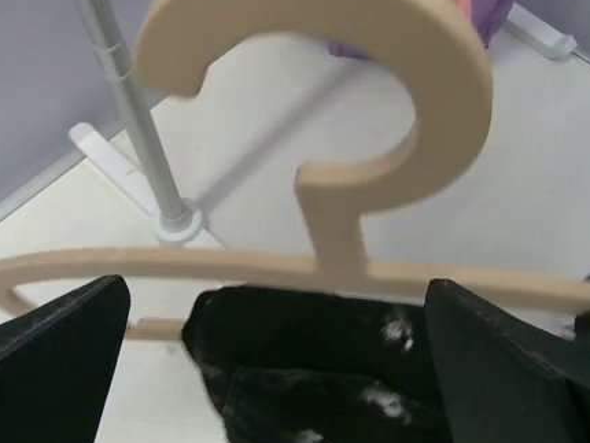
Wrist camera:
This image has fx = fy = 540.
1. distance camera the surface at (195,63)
0.115 m
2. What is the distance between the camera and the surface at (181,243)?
0.582 m
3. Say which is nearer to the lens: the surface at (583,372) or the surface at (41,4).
The surface at (583,372)
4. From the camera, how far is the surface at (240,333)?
0.275 m
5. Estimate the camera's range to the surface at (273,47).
0.729 m
